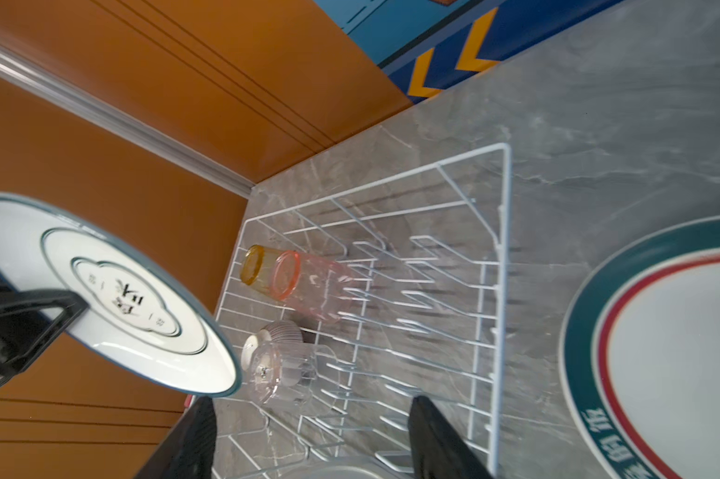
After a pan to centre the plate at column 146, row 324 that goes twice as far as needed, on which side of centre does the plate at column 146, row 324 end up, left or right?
right

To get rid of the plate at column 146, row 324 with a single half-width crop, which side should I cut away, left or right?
left

